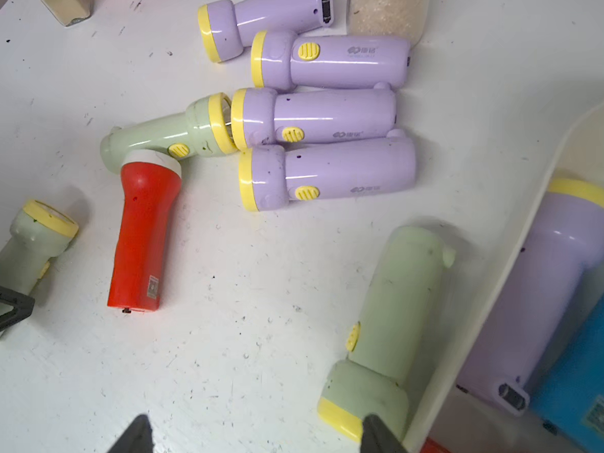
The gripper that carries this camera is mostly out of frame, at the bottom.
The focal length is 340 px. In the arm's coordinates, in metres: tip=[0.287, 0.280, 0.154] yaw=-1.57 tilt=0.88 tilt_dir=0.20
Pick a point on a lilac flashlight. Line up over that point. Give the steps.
Lilac flashlight: at (356, 168)
Spot straight below the gripper: (311, 409)
Error right in the picture ≈ 0.042 m
Error up in the picture ≈ 0.140 m
Picture right, in the arm's axes = (cos(yaw), sin(yaw)) = (cos(-1.57), sin(-1.57)) = (0.001, -1.000)
Picture up, in the arm's axes = (-sin(yaw), cos(yaw)) = (1.000, 0.001)
Move = error right × picture right + error up × picture up = 0.042 × (0.001, -1.000) + 0.140 × (1.000, 0.001) = (0.140, -0.042) m
Goal = tip + move = (0.287, 0.280) + (0.140, -0.042) = (0.427, 0.238) m
Length of the move = √(0.140² + (-0.042)²) = 0.146 m
Lined up to begin with (within 0.02 m)? 0.146 ≥ 0.02, so no
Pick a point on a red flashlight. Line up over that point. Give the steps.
Red flashlight: at (152, 170)
Spot straight below the gripper: (311, 409)
Error right in the picture ≈ -0.109 m
Error up in the picture ≈ 0.157 m
Picture right, in the arm's axes = (cos(yaw), sin(yaw)) = (cos(-1.57), sin(-1.57)) = (0.001, -1.000)
Picture up, in the arm's axes = (-sin(yaw), cos(yaw)) = (1.000, 0.001)
Move = error right × picture right + error up × picture up = -0.109 × (0.001, -1.000) + 0.157 × (1.000, 0.001) = (0.157, 0.109) m
Goal = tip + move = (0.287, 0.280) + (0.157, 0.109) = (0.444, 0.389) m
Length of the move = √(0.157² + 0.109²) = 0.191 m
Lined up to begin with (within 0.02 m)? 0.191 ≥ 0.02, so no
